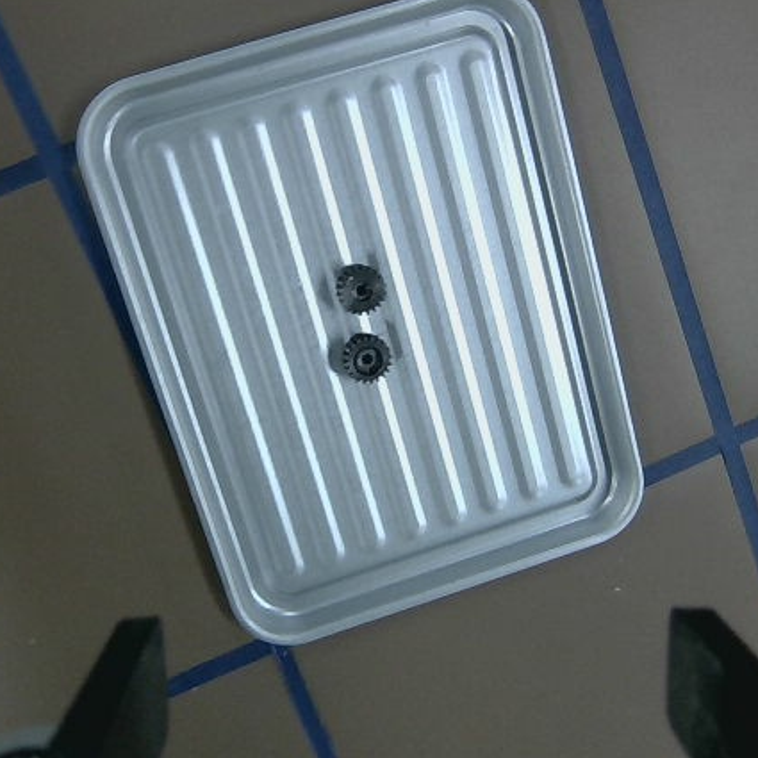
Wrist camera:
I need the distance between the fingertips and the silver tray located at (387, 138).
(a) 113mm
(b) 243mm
(b)

